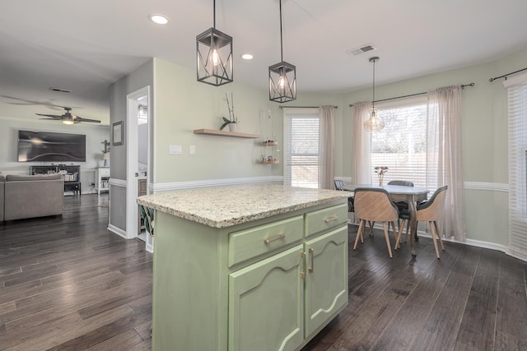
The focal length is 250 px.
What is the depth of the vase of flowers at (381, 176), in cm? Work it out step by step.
Endpoints: (381, 166), (381, 186)
True size: about 32.6 cm
Apparent size = 186 - 166 = 20 px
Distance from the camera = focal length * true size / apparent size = 250 * 32.6 / 20 = 407.5 cm
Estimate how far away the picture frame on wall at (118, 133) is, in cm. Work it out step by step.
Endpoints: (118, 121), (117, 145)
True size: about 37.9 cm
Apparent size = sqrt((118 - 117)^2 + (145 - 121)^2) = 24 px
Distance from the camera = focal length * true size / apparent size = 250 * 37.9 / 24 = 394.8 cm
